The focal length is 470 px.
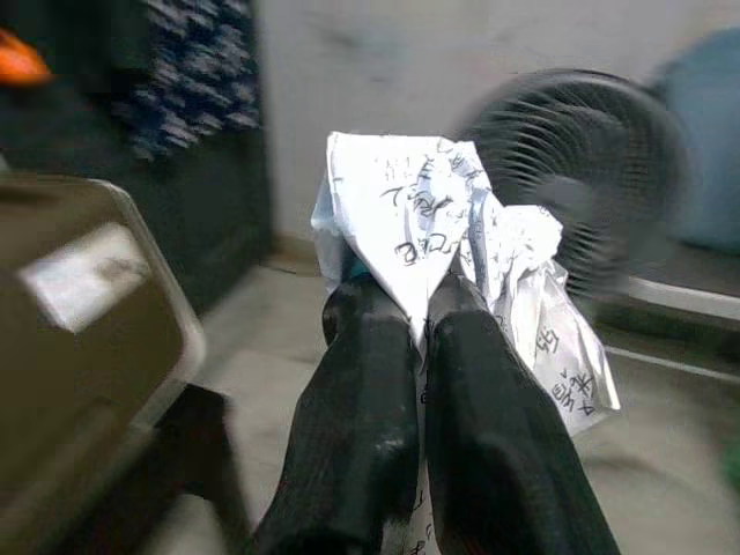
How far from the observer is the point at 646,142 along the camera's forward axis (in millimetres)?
466

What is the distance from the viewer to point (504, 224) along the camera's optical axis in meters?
0.117

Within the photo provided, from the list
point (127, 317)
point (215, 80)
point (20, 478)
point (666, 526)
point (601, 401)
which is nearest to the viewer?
point (601, 401)

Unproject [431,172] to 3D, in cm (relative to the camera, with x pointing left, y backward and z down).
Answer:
(-1.2, -9.5, -2.1)

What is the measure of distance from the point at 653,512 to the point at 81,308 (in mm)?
1010

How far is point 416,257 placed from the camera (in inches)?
3.40

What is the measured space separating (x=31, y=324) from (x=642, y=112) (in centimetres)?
55.9

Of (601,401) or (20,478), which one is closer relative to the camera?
(601,401)

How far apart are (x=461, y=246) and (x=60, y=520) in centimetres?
39.5

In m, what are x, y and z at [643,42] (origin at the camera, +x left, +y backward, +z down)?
(-0.594, -1.020, -0.508)

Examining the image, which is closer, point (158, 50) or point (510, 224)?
point (510, 224)

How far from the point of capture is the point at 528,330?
0.380 feet

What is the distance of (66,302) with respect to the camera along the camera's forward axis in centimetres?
35.7

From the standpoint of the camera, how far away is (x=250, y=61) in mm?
1119

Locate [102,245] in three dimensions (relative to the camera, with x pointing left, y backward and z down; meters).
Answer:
(0.227, -0.393, -0.024)

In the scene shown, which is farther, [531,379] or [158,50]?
[158,50]

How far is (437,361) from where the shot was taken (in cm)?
7.0

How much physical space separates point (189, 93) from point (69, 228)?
0.757 meters

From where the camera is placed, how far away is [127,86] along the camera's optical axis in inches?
34.28

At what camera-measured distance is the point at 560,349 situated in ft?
0.389

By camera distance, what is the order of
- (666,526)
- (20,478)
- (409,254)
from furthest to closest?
(666,526) → (20,478) → (409,254)

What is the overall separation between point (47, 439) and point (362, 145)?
1.204 ft
